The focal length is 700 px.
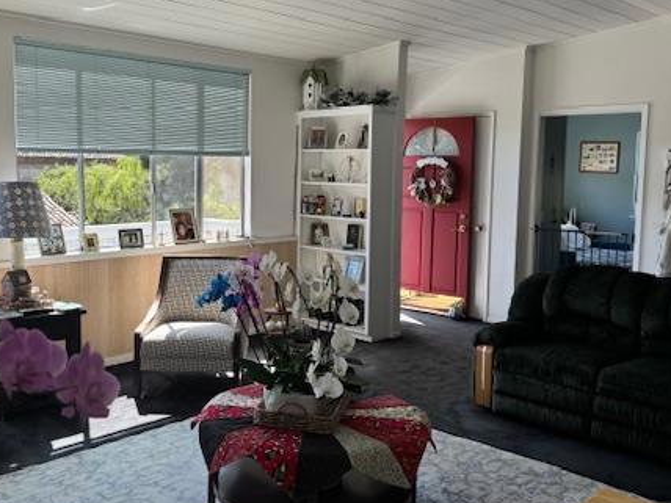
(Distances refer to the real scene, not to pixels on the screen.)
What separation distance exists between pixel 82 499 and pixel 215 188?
3.19m

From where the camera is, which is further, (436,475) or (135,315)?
(135,315)

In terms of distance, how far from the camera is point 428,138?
286 inches

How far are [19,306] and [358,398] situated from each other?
217 cm

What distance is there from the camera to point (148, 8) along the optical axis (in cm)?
437

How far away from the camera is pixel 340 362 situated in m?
2.79

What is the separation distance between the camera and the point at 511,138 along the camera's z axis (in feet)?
21.7

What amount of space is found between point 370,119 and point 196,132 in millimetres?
1430

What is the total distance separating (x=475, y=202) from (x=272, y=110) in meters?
2.25

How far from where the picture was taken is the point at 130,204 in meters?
5.24

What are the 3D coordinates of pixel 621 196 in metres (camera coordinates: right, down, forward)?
(3.51, -0.69, 8.94)

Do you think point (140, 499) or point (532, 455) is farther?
point (532, 455)

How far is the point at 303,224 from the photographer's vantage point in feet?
21.5

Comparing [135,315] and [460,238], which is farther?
[460,238]

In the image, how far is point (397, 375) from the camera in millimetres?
5129

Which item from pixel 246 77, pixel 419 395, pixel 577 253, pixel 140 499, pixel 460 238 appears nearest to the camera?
pixel 140 499

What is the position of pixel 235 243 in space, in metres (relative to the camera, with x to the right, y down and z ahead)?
(-0.85, -0.07, 5.89)

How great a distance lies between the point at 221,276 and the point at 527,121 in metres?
4.57

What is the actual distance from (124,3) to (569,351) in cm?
340

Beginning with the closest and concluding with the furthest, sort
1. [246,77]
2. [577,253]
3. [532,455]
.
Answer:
[532,455], [246,77], [577,253]

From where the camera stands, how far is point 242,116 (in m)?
5.92

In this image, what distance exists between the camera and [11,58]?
435 cm

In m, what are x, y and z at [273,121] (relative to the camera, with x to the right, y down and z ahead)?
(-0.55, -1.16, 6.16)
